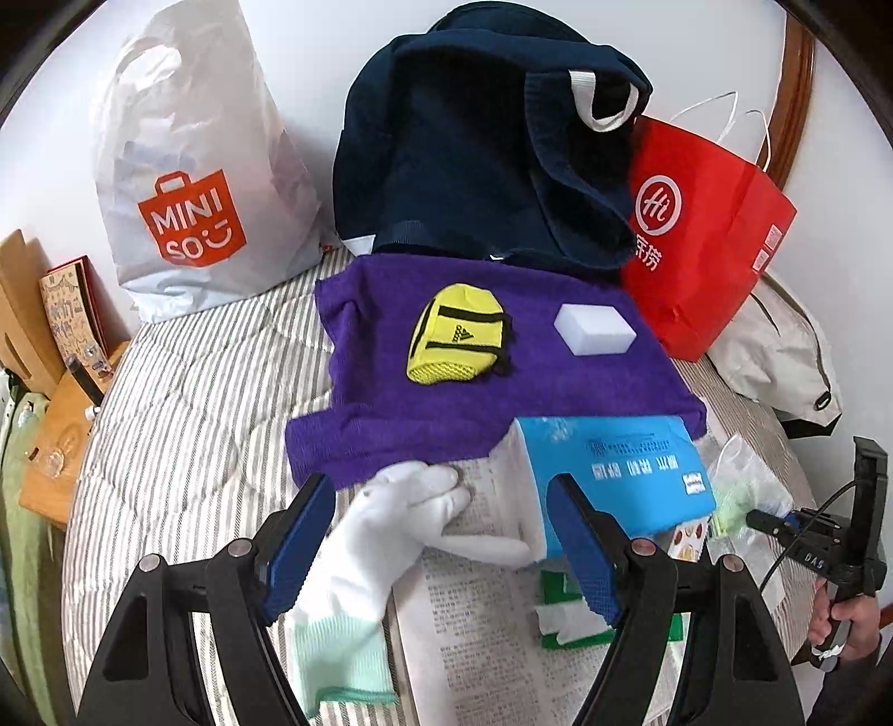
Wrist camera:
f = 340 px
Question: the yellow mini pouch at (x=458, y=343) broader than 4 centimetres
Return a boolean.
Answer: True

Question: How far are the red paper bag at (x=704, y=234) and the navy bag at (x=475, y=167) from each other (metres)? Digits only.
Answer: 0.279

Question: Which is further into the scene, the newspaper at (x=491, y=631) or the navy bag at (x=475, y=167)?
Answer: navy bag

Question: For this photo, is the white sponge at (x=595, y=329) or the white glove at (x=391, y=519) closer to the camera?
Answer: white glove

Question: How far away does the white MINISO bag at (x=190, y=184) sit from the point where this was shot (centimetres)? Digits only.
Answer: 17.5

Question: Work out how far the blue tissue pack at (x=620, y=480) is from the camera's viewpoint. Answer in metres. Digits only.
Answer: 0.182

